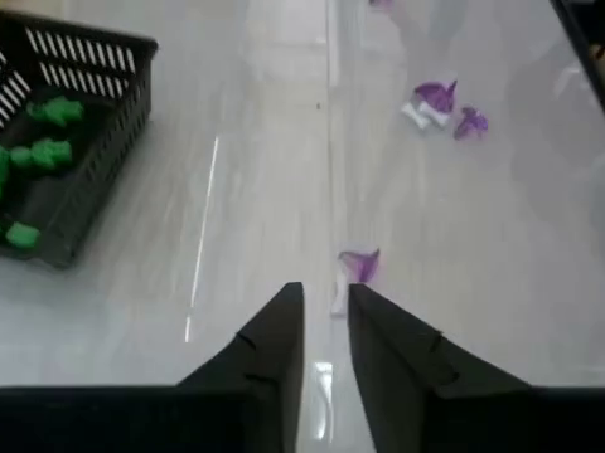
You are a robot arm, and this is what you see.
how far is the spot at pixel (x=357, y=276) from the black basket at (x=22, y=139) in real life 23.8 centimeters.
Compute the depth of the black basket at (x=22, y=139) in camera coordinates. 26.5 centimeters.
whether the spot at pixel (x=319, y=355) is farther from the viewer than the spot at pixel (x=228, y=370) Yes.
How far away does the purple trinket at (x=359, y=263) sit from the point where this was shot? 24.6 centimeters.
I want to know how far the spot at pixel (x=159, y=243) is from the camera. 24.2 centimeters.
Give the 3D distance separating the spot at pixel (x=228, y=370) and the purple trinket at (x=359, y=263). 19.0 centimeters.
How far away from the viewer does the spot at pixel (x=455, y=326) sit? 23.2 centimeters.
